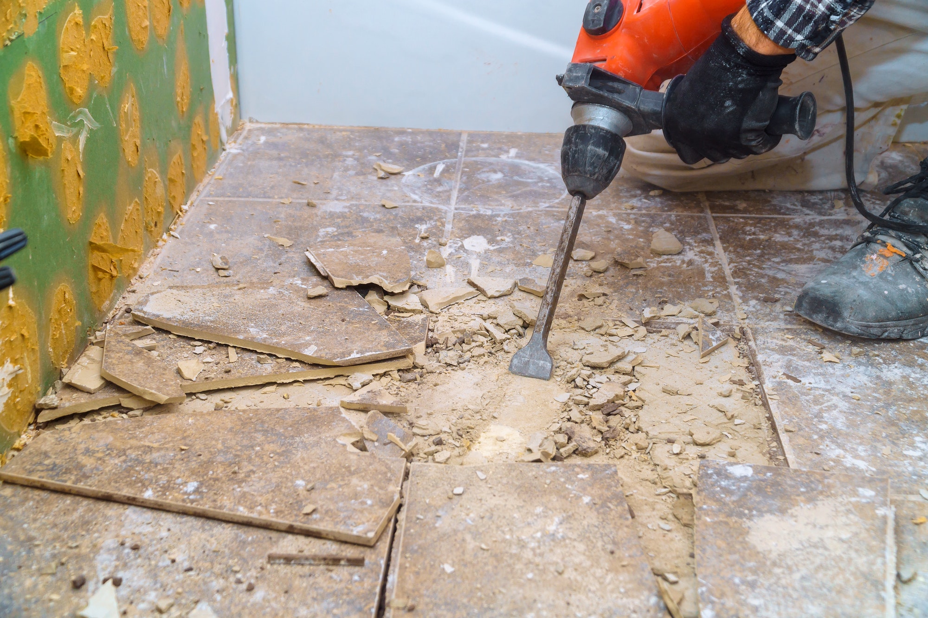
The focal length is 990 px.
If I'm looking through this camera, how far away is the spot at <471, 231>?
1463mm
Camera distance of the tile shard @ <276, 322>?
1188mm
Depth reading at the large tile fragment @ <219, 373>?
1123mm
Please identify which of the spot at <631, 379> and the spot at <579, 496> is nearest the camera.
The spot at <579, 496>
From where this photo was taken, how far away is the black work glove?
1069mm
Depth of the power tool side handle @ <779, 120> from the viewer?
1077mm
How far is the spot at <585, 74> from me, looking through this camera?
1095mm
